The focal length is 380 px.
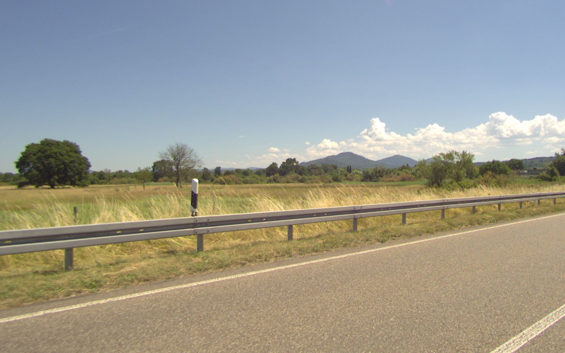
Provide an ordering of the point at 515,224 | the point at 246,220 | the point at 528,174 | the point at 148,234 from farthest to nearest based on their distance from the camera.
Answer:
the point at 528,174
the point at 515,224
the point at 246,220
the point at 148,234

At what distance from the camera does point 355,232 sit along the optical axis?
29.1ft

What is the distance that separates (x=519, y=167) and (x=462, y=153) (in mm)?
8527

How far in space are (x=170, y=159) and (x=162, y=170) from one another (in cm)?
283

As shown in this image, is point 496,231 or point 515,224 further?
point 515,224

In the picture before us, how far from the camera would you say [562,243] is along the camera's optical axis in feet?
25.9

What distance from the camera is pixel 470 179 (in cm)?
5352

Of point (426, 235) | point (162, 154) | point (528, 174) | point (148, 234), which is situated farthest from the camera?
point (162, 154)

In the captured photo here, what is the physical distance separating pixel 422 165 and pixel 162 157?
50.0m

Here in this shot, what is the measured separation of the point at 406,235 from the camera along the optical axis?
9097 millimetres

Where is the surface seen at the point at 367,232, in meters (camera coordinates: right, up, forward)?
(1.99, -1.26, 8.87)

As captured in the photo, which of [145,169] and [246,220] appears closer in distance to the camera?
[246,220]

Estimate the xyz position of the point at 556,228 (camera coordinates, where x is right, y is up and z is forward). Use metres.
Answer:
(7.43, -1.36, 9.99)

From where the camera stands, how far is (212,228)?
6.91 m

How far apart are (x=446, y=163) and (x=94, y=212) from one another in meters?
44.1

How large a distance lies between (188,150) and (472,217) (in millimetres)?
73078

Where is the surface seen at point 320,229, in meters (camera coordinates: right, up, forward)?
(1.05, -1.41, 10.52)

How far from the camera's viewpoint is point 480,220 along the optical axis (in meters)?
11.3

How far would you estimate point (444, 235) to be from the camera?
361 inches

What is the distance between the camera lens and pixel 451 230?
9.92m

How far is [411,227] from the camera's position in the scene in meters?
9.72

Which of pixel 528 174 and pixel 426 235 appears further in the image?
pixel 528 174

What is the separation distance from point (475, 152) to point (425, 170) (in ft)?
23.5
